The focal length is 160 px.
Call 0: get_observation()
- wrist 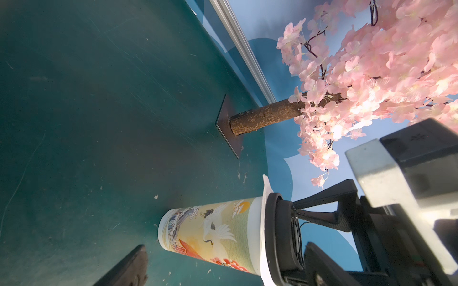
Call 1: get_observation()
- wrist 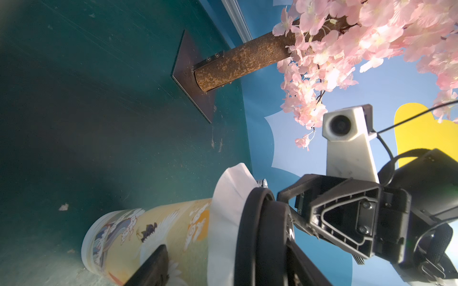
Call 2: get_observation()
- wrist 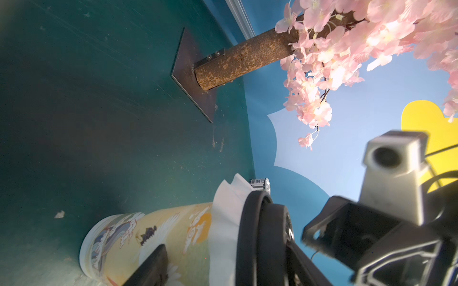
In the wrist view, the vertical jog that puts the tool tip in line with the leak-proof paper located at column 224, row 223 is 2 cm up.
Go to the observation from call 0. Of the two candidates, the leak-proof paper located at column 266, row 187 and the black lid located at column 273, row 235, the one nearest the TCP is the black lid.
